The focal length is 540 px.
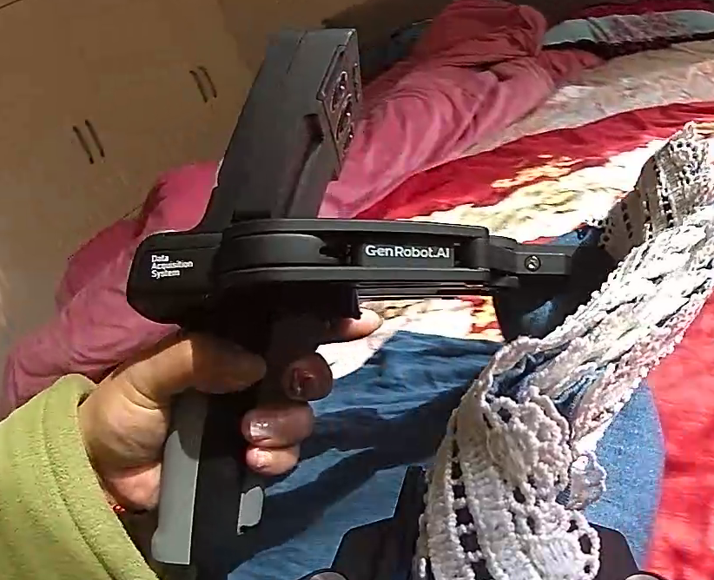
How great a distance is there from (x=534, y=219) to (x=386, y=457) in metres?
0.275

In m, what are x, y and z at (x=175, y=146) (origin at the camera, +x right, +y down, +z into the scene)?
(-1.000, -0.776, 2.701)

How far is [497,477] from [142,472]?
17.7cm

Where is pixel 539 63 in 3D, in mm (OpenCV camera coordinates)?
(474, -648, 1339)

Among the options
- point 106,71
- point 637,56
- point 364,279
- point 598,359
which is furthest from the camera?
point 106,71

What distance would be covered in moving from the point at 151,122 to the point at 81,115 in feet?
1.335

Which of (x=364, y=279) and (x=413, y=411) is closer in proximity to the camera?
(x=364, y=279)

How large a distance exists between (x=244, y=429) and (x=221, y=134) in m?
2.967

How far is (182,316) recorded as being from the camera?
0.192 metres

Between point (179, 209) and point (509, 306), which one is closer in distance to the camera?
point (509, 306)

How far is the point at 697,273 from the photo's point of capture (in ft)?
0.331

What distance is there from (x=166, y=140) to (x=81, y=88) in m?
0.577

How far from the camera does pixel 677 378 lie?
0.699 feet

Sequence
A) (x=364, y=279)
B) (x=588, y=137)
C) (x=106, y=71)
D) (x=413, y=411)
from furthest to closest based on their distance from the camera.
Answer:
(x=106, y=71)
(x=588, y=137)
(x=413, y=411)
(x=364, y=279)

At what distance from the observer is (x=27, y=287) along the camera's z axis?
210.7 centimetres

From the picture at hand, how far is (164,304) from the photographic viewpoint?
0.600 ft

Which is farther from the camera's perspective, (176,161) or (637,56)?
(176,161)

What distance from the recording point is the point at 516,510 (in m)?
0.078

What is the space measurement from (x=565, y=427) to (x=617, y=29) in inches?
69.05

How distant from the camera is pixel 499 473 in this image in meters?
0.084

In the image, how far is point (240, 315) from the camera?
193mm

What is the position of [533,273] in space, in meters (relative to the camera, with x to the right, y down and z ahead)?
(0.057, -0.006, 0.166)

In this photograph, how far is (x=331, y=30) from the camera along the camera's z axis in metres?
0.186
